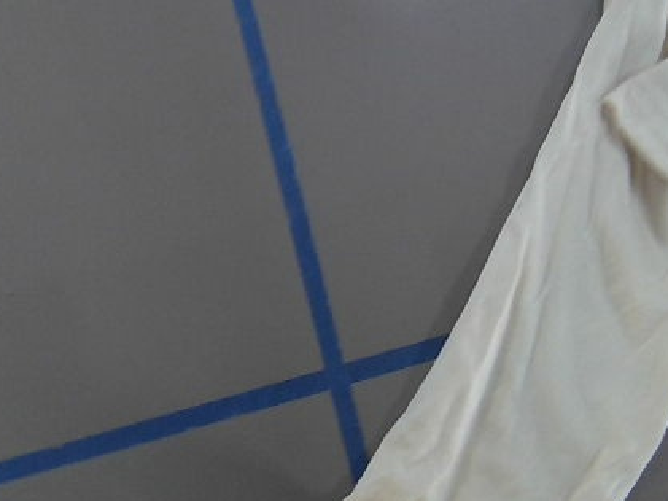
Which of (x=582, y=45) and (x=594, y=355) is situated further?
(x=582, y=45)

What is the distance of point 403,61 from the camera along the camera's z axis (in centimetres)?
38.3

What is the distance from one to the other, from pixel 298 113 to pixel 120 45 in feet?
0.334

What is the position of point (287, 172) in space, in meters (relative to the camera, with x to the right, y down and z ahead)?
(-0.024, -0.039, 0.371)

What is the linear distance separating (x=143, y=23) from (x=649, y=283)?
289 mm

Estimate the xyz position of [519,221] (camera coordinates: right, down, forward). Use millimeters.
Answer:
(91, -14, 364)

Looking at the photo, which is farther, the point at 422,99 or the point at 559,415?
the point at 422,99

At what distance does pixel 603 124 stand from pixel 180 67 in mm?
219

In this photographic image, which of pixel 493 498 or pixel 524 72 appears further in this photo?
pixel 524 72

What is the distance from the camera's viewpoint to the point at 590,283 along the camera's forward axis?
35.8cm

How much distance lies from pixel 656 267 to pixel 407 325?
124mm

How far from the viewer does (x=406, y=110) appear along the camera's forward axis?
378mm

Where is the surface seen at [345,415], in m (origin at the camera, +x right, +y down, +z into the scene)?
(0.006, 0.077, 0.348)

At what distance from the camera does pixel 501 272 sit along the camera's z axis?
1.169ft

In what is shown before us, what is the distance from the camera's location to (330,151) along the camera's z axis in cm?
37.3

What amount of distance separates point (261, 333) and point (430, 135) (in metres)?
0.130

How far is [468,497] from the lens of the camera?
0.337 m

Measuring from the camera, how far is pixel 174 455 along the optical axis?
0.344 metres

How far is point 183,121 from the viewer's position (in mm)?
378

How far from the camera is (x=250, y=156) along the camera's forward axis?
0.373m

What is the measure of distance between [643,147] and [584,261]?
6.8 centimetres
